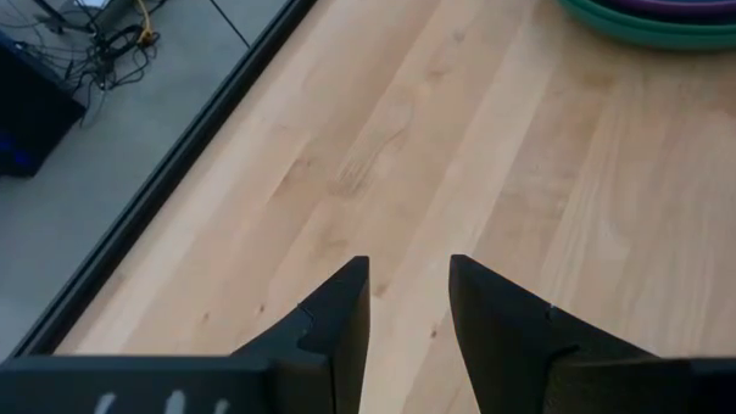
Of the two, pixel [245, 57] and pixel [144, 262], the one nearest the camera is pixel [144, 262].
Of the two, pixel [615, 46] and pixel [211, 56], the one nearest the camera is pixel [615, 46].
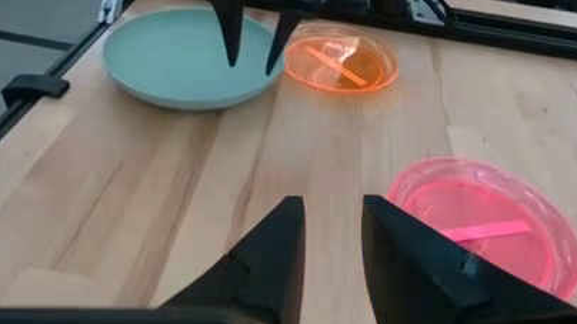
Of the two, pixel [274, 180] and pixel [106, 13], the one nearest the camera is pixel [274, 180].
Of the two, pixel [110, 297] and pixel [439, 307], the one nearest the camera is pixel [439, 307].
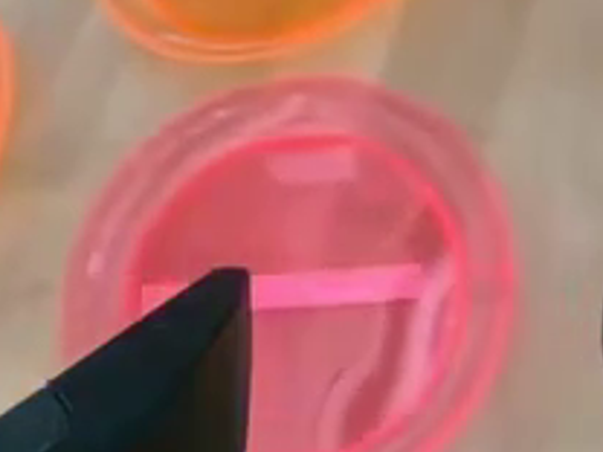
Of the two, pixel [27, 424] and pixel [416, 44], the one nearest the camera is pixel [27, 424].
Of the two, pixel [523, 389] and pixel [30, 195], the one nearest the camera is pixel [523, 389].
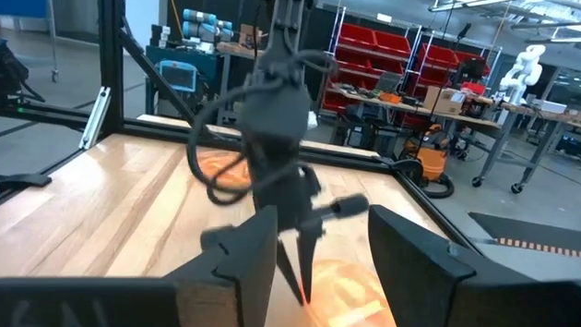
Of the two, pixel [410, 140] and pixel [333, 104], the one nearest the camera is pixel [410, 140].
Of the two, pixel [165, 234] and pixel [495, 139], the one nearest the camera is pixel [165, 234].
